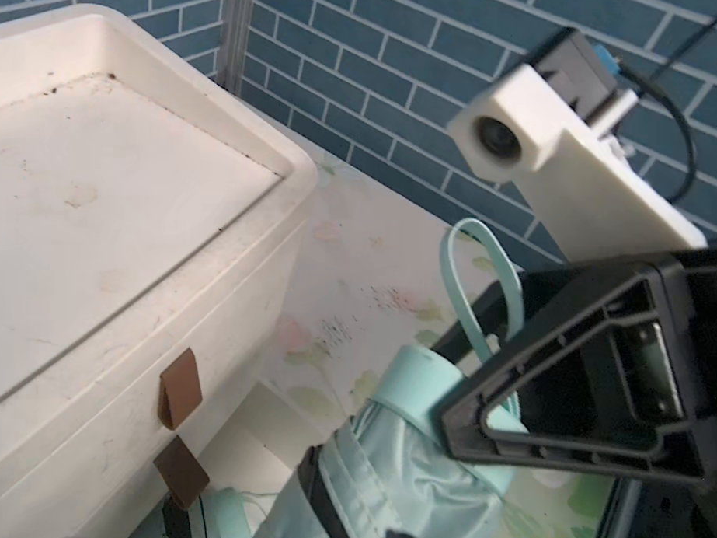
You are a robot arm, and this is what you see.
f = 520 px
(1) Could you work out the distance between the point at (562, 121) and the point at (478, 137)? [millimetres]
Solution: around 28 millimetres
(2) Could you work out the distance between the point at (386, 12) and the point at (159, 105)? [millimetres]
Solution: around 488 millimetres
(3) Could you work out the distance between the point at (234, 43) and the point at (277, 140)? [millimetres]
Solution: around 612 millimetres
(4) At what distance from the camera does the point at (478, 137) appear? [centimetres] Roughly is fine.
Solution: around 21 centimetres
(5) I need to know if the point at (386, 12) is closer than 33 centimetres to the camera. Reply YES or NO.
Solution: NO
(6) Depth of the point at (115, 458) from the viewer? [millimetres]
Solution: around 221 millimetres
